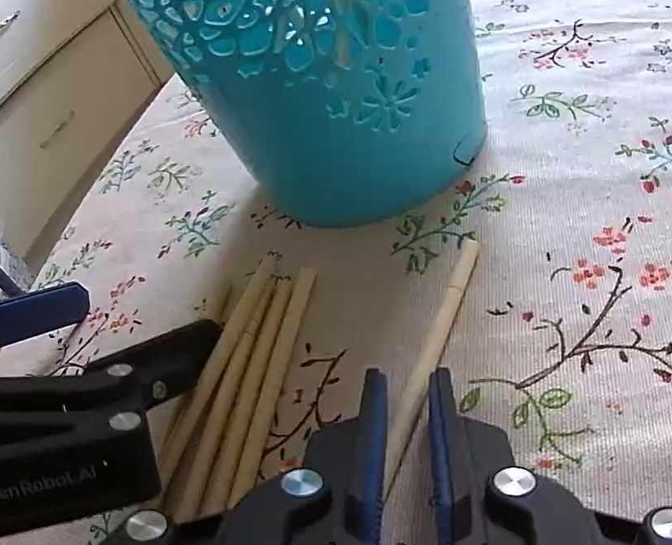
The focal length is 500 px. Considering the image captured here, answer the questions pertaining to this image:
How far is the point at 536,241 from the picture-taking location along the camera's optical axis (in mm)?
148

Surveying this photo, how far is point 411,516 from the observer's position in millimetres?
110

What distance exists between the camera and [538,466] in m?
0.105

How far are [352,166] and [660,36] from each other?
17.7cm

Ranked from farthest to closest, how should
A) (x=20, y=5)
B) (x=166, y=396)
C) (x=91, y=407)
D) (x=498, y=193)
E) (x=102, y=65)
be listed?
1. (x=102, y=65)
2. (x=20, y=5)
3. (x=498, y=193)
4. (x=166, y=396)
5. (x=91, y=407)

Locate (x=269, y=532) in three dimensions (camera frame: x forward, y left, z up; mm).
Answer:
(70, 11, -40)

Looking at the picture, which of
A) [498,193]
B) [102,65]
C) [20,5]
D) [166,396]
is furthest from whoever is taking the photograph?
[102,65]

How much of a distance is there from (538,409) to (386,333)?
52 millimetres

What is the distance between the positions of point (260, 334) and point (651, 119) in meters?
0.168

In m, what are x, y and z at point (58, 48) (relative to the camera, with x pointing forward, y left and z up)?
(1.126, 0.786, 0.596)

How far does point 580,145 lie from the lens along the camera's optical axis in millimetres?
167

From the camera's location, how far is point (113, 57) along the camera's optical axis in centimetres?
132.5

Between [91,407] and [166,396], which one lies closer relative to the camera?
[91,407]

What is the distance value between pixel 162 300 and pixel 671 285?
0.186m

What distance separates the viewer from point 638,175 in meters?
0.147

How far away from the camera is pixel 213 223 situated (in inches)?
8.69

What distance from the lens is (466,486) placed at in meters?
0.079

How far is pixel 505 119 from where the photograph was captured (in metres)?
0.192

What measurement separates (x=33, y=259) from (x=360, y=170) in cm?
126.7

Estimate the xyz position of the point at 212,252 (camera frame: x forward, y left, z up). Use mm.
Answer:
(208, 52, 8)

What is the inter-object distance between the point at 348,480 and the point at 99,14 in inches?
61.44

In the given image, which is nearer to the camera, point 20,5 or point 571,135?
point 571,135

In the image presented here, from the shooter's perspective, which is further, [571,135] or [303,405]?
[571,135]
